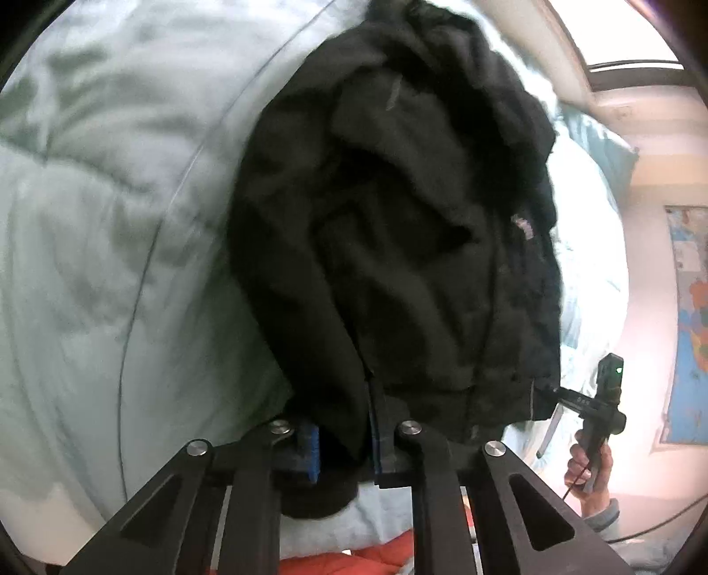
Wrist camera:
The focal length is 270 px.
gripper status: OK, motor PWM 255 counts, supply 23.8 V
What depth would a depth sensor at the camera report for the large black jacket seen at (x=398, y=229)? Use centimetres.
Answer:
About 16.8 cm from the camera.
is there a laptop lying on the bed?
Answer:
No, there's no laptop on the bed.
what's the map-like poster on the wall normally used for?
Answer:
It's normally used for looking up places and seeing where they are.
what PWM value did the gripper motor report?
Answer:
255 counts
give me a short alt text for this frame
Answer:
Black jacket on a pale bed
